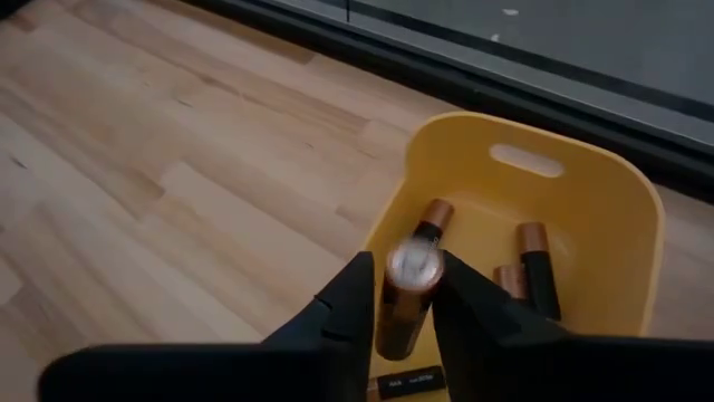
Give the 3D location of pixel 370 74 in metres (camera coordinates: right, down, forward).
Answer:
(0.008, -0.096, 0.273)

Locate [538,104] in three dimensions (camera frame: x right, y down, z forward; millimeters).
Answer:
(107, -59, 218)

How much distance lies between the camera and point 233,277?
0.210 metres

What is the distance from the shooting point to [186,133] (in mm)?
270

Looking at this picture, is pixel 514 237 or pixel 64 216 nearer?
pixel 514 237

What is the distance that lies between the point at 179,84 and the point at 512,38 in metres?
0.268

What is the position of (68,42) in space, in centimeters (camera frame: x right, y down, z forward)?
(-28.3, -15.4, 34.8)

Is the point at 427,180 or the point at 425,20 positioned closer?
the point at 427,180

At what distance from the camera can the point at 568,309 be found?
0.166 m

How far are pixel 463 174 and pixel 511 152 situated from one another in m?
0.026

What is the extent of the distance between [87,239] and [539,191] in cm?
27.7

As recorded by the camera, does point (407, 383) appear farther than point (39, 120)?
No

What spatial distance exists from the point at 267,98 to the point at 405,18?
13.6 centimetres

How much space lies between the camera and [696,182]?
187 millimetres

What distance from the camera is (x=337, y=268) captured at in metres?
0.204

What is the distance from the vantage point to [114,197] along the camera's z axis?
25.1 centimetres

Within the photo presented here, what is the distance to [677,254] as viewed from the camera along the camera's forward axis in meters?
0.181

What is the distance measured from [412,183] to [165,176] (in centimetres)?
17.7

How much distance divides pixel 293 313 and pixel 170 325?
0.071 meters

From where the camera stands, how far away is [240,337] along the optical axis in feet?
0.634

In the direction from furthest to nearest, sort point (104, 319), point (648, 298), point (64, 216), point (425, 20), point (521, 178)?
1. point (425, 20)
2. point (64, 216)
3. point (104, 319)
4. point (521, 178)
5. point (648, 298)

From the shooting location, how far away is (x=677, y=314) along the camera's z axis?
169mm

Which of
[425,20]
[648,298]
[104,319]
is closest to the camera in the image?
[648,298]
